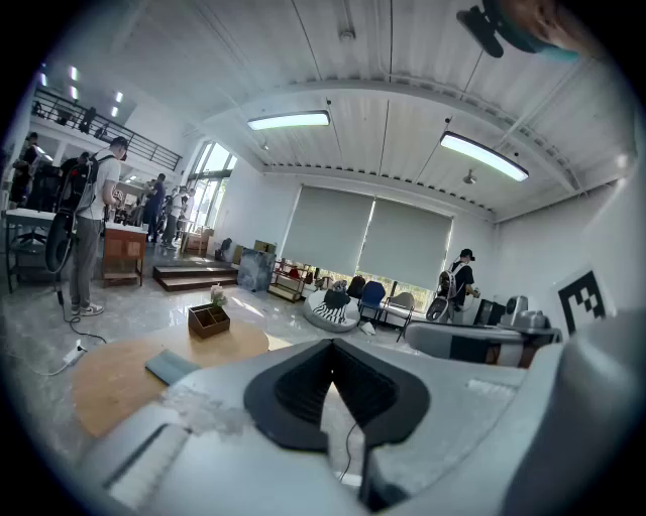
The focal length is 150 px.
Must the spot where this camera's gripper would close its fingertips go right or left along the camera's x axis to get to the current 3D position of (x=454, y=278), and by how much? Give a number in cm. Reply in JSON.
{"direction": "right", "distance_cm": 162.4}

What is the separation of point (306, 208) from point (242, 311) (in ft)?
7.88

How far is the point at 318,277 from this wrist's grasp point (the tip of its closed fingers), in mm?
3054

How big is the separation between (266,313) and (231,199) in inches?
130.66

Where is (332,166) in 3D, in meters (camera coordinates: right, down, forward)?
(0.118, -1.948, 2.827)

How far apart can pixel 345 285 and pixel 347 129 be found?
264.5cm

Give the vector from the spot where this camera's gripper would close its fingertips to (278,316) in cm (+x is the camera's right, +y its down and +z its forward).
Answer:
(-70.2, 74.7, 192.3)

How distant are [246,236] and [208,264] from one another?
109.1 centimetres

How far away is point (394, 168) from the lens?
2.34 m

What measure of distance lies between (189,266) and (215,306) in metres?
2.35

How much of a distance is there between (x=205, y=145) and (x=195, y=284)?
6676 mm

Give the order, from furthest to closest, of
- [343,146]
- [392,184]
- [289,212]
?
[289,212] > [392,184] > [343,146]

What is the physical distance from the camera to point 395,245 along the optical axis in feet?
9.37

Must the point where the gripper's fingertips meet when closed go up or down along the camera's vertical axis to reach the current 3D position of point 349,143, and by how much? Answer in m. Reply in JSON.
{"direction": "up", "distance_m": 1.892}

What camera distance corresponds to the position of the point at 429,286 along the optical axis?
8.897 ft

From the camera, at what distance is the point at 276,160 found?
2948 mm

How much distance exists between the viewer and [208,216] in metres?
4.07

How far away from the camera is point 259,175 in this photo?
11.104 feet

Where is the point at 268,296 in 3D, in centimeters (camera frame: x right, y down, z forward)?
(-108.1, 67.3, 269.5)

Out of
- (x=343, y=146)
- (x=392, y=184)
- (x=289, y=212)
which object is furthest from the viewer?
(x=289, y=212)

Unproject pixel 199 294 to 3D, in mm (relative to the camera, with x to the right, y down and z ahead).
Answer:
(-1868, 497, 1814)

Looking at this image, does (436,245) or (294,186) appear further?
(294,186)

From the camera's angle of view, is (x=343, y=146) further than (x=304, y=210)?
No

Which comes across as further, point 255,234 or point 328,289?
point 255,234

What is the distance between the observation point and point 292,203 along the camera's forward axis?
3.21 meters

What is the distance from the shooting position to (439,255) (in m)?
2.68

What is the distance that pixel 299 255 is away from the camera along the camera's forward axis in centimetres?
319.3
